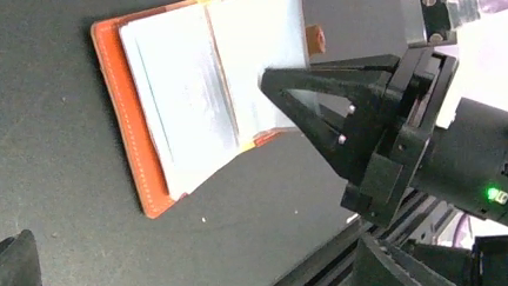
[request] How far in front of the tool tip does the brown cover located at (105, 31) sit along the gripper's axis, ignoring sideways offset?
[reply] 147 millimeters more.
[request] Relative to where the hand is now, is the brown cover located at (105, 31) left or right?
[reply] Left for the brown cover located at (105, 31).
